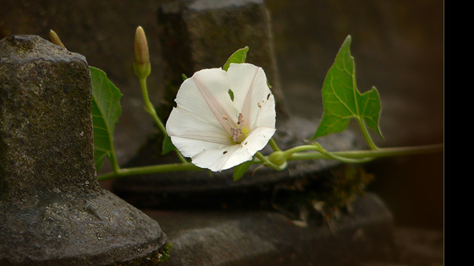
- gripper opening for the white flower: 2.3 cm.
